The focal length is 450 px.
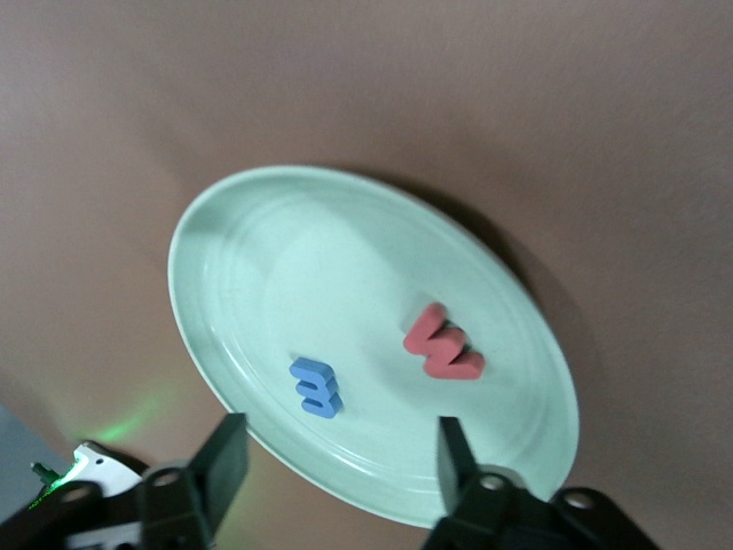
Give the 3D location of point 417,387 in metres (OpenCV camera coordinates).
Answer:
(0.023, 0.053, 0.216)

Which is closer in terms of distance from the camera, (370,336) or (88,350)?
(370,336)

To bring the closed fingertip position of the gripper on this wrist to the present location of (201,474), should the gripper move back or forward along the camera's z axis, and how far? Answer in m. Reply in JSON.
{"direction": "back", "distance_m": 0.046}

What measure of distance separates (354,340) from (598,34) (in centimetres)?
15.6

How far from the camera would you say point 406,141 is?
15.6 cm

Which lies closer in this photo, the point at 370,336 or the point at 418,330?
the point at 418,330

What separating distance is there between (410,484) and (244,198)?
0.176m

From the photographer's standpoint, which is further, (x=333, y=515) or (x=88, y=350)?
(x=88, y=350)

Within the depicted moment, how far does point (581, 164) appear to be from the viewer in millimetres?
135

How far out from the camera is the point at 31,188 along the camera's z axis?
28.6 centimetres

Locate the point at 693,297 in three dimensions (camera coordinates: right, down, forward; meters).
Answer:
(0.102, 0.006, 0.139)

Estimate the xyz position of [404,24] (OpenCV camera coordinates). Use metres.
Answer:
(0.011, -0.079, 0.137)

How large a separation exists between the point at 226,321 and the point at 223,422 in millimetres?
110

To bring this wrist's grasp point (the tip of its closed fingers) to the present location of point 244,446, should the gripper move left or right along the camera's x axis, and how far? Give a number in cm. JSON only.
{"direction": "left", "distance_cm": 3.4}

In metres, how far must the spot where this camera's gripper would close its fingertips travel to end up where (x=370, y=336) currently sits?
0.061

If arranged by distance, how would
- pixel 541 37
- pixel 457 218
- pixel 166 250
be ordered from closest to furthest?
pixel 541 37
pixel 457 218
pixel 166 250

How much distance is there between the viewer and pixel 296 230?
19.8 centimetres

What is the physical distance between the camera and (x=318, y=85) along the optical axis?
0.525 feet

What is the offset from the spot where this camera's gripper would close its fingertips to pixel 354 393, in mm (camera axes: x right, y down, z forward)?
(2, -1, 76)

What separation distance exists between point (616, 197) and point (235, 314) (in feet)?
0.630

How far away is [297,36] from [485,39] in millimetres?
66

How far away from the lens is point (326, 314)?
0.218 m

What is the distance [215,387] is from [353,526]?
16.0cm

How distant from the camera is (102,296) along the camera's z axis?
319 millimetres

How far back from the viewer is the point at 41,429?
1.942 feet

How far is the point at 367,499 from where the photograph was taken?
25.2 centimetres

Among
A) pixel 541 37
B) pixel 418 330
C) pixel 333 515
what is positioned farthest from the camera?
pixel 333 515
